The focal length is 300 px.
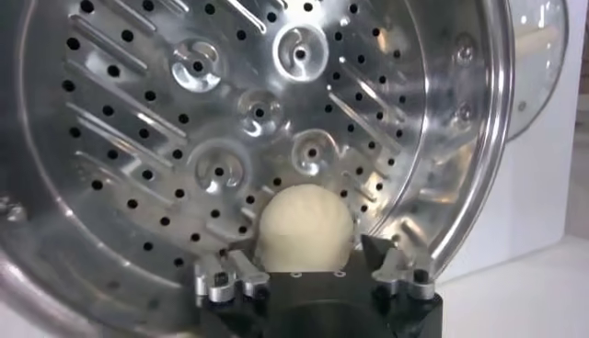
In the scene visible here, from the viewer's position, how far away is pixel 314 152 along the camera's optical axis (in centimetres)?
23.9

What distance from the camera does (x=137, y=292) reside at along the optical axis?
0.662 ft

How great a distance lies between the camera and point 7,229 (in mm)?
146

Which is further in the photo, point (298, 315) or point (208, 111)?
point (208, 111)

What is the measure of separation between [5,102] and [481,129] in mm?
292

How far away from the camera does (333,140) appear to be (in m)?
0.240

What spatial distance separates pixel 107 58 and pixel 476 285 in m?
0.563

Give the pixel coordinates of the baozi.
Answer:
(306, 228)

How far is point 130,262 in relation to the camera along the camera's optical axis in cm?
21.8

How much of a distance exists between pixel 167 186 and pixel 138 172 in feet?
0.071

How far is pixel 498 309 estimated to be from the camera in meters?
0.430

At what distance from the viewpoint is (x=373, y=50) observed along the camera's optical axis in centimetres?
23.2

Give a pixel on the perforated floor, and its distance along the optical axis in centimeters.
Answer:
(185,110), 20.7 centimeters

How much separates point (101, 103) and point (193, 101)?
0.185 feet

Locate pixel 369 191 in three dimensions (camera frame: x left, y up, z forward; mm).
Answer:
(-62, -14, 257)

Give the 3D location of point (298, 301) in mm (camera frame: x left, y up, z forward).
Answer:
(-1, -59, 141)

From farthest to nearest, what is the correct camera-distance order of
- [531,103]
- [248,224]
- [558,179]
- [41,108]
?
1. [558,179]
2. [531,103]
3. [248,224]
4. [41,108]

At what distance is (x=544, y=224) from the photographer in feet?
1.770

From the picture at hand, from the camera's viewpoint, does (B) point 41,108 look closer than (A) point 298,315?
No
